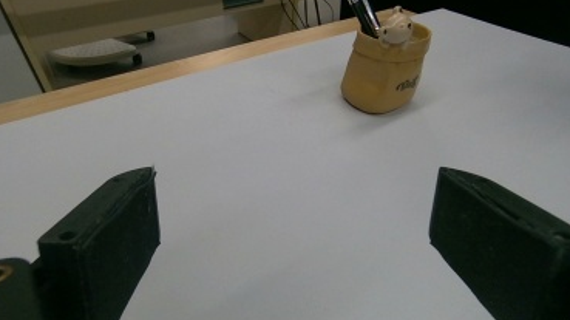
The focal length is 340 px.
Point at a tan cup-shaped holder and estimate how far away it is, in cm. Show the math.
Location: (380, 79)
Opposite edges: (351, 55), (421, 76)
Size in pixels = sqrt((421 - 351)^2 + (76 - 55)^2) = 73 px
True size ≈ 7.7 cm
Depth = focal length * true size / size in pixels = 340 * 7.7 / 73 = 35.9 cm
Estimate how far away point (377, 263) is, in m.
0.23
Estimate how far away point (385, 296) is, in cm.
20.9
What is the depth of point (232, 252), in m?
0.24
